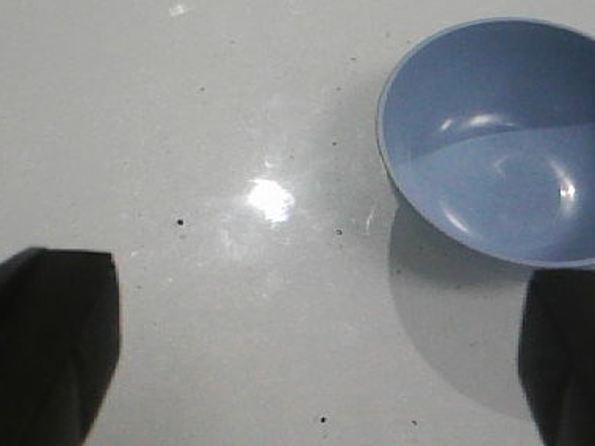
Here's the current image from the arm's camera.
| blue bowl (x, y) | (531, 143) |
